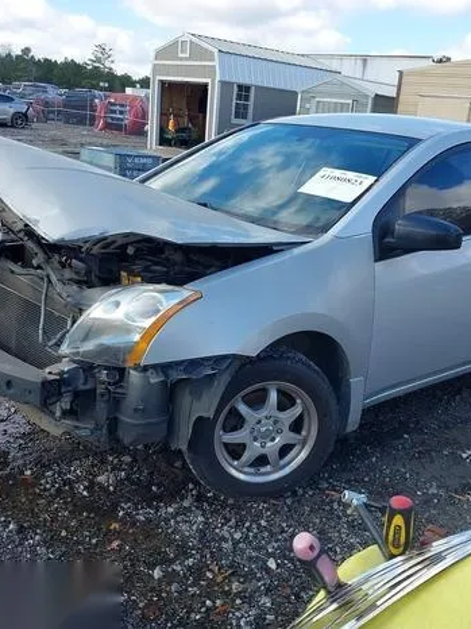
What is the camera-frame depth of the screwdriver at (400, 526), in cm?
178.8
